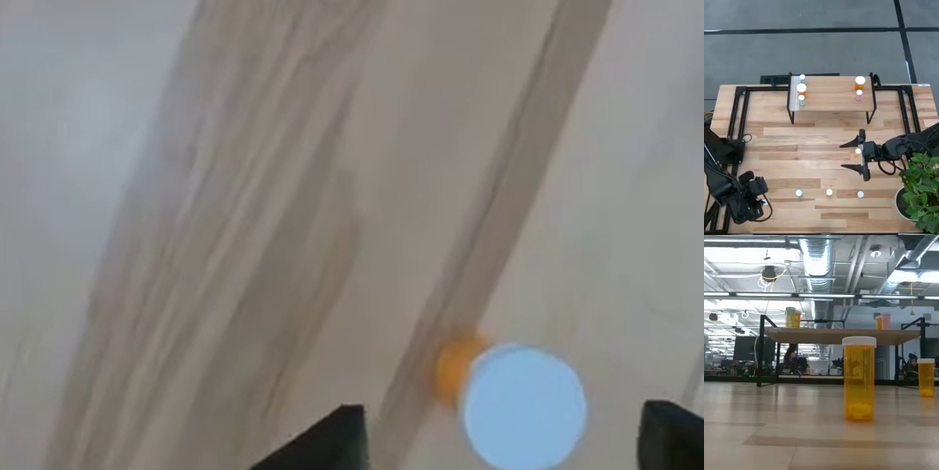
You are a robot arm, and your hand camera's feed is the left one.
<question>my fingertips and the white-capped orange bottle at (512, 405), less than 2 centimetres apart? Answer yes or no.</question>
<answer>No</answer>
